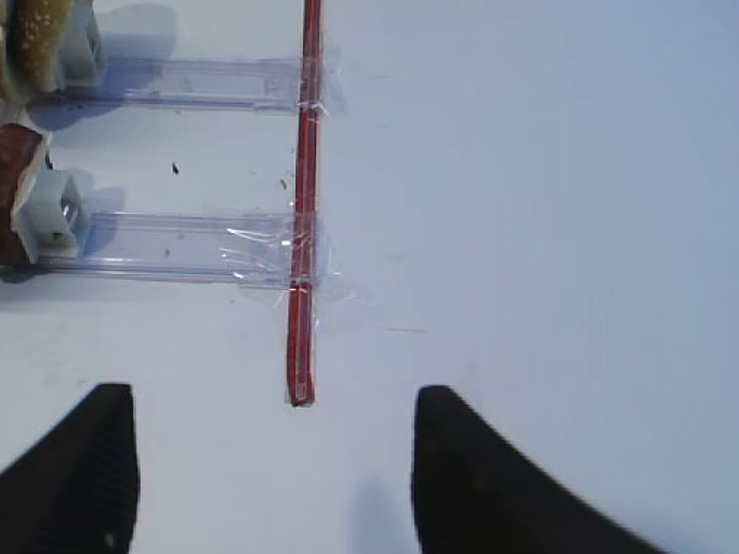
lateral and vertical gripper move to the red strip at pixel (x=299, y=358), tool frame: 1.1 cm right, 8.7 cm down.
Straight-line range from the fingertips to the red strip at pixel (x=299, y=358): 19.1 cm.
